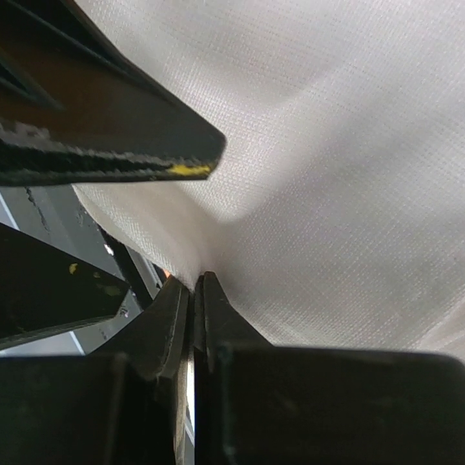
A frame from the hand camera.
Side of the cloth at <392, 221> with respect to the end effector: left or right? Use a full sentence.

To grasp the cloth at <392, 221>, the jaws have to slide right.

